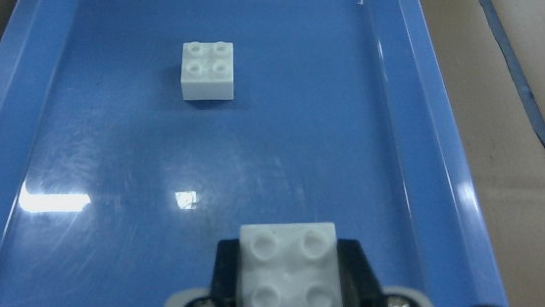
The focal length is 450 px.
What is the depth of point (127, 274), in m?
0.227
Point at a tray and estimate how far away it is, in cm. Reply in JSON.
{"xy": [94, 187], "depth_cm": 25.3}
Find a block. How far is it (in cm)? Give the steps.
Location: (208, 62)
Endpoints: (206, 43), (207, 99)
Span in the image = sqrt((207 - 206)**2 + (99 - 43)**2) = 56 px
Physical span ~ 3.6 cm
Depth = focal length * physical span / span in the image = 450 * 3.6 / 56 = 28.9 cm
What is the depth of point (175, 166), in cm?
26.4
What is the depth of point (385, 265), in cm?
23.6
